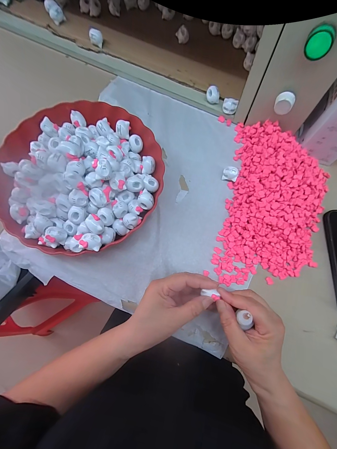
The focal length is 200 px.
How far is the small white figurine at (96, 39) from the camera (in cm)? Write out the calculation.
Endpoints: (94, 28), (98, 48)
Actual size ≈ 3.9 cm
Apparent size = √((98 − 94)² + (48 − 28)²) = 20 px
Distance = focal length × actual size ÷ apparent size = 200 × 3.9 ÷ 20 = 39.0 cm
